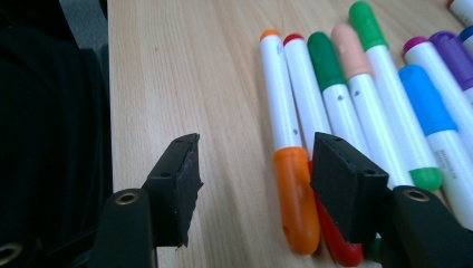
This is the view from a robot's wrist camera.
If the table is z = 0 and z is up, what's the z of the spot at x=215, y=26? around 0.0 in
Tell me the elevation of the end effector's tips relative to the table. around 0.9 in
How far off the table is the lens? around 4.9 in
